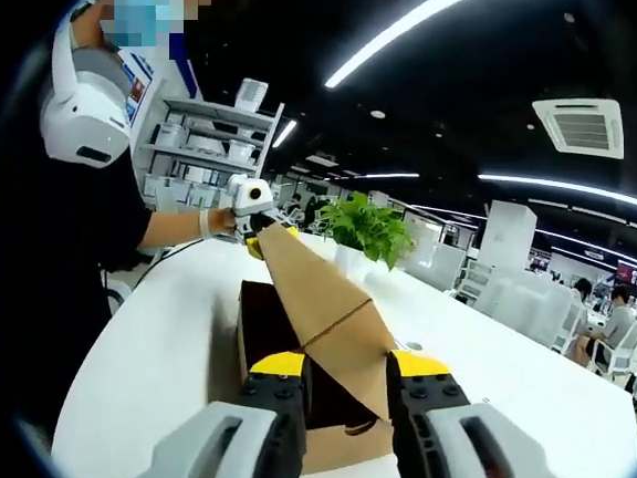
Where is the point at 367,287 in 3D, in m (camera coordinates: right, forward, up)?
(0.185, 0.856, -0.182)

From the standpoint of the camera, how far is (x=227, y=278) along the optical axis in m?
0.594

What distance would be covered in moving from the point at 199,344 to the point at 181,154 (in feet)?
8.501

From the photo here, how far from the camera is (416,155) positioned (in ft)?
13.585

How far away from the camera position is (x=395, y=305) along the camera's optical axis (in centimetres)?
70.7

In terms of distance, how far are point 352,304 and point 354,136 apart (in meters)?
4.682

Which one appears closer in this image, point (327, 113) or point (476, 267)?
point (476, 267)

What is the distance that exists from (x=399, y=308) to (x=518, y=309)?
593 mm

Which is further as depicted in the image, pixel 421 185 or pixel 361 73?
pixel 421 185

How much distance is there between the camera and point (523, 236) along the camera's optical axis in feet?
12.960

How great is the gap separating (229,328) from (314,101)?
12.409 feet

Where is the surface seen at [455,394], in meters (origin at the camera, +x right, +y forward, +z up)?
(0.046, 0.056, -0.054)

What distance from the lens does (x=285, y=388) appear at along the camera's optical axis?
0.070 m

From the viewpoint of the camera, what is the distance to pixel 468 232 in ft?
16.429

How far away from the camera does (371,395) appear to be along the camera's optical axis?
0.105 m

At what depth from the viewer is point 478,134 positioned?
8.248 ft

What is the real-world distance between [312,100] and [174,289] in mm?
3695

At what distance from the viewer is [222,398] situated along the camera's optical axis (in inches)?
8.42

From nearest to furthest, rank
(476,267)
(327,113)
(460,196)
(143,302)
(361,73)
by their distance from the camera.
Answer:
1. (143,302)
2. (361,73)
3. (476,267)
4. (327,113)
5. (460,196)

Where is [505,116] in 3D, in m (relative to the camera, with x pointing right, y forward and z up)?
(2.168, 1.802, 1.509)

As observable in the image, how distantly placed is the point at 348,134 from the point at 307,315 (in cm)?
468.6

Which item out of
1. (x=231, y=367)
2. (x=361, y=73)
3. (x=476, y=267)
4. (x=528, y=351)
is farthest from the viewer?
(x=476, y=267)

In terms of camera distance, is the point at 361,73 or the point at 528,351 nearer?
the point at 528,351
